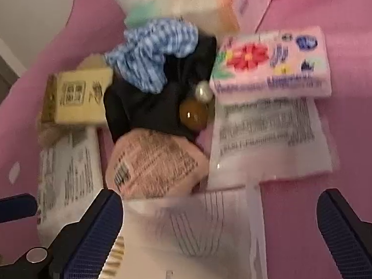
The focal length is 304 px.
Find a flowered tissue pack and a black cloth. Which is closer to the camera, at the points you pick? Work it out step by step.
Flowered tissue pack: at (273, 61), depth ~ 18.1 cm
Black cloth: at (155, 106), depth ~ 21.3 cm
Comparison: 18.1 < 21.3
Closer to the camera: flowered tissue pack
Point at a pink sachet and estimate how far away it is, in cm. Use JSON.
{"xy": [155, 160], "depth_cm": 20.1}
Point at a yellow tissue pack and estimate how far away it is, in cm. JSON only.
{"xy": [78, 96], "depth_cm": 25.6}
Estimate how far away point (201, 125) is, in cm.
21.1
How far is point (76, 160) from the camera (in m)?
0.25
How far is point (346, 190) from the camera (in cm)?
14.7
